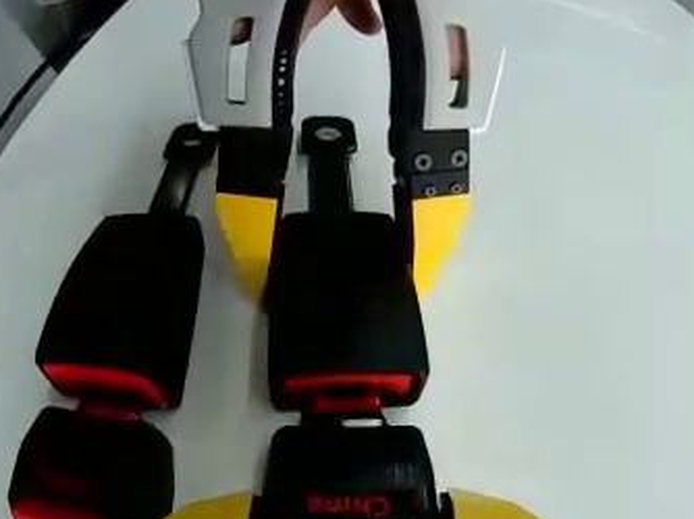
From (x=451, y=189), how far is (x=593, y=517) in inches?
5.29

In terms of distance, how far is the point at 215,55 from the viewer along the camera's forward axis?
4.24 inches

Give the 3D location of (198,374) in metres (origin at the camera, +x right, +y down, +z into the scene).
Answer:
(-0.054, 0.041, 0.149)

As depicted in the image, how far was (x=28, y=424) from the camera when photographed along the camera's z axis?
0.13m

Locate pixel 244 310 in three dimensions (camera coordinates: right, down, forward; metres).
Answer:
(-0.040, 0.019, 0.166)

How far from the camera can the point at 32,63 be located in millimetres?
248

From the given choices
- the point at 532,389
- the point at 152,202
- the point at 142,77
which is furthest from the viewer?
the point at 142,77

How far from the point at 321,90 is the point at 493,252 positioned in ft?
0.47

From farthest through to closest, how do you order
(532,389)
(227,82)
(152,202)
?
1. (152,202)
2. (532,389)
3. (227,82)

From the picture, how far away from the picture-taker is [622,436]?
0.15 meters

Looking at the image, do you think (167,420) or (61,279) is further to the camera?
(61,279)

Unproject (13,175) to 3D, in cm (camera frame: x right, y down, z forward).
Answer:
(-19.7, -5.7, 20.5)

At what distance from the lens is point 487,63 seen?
11.9 cm

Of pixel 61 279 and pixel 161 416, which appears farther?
pixel 61 279

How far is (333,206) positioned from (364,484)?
0.10m

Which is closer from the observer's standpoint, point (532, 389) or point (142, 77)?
point (532, 389)

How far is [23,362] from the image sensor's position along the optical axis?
142 mm

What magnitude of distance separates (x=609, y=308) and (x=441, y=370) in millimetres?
96

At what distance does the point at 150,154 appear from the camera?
0.711 ft

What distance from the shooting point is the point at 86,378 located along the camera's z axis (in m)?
0.12

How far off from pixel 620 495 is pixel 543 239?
0.12m

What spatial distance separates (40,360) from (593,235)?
250 millimetres

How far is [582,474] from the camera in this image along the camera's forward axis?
0.453 ft
